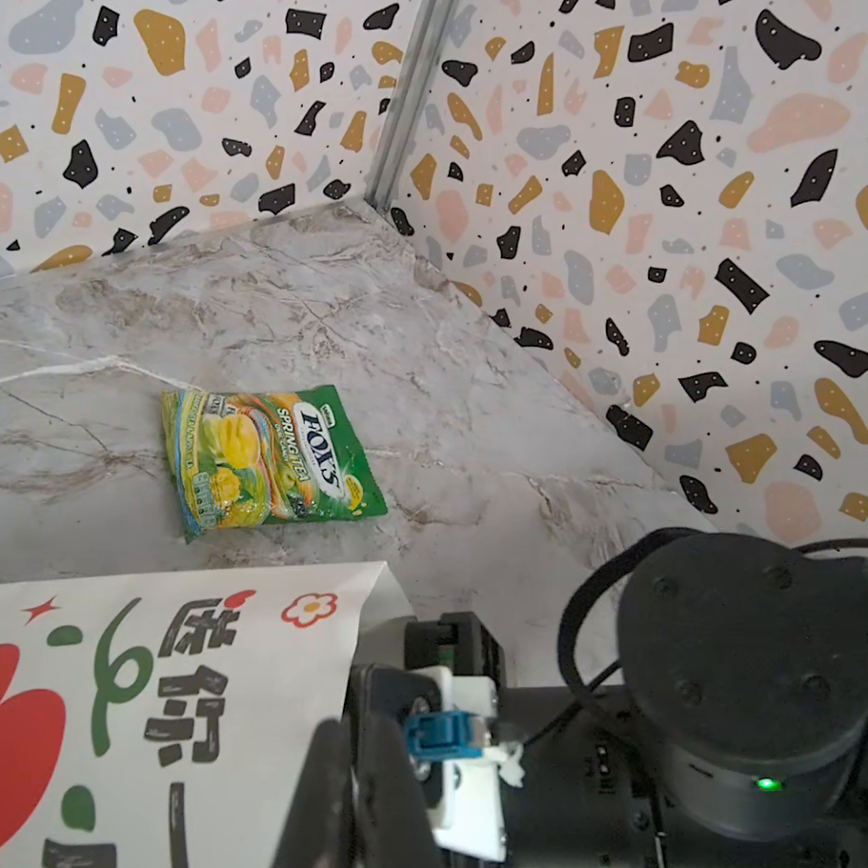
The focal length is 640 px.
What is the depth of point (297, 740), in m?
0.157
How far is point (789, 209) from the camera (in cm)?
58.5
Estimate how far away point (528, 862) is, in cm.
22.8
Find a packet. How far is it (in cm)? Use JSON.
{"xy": [267, 459], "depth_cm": 50.1}
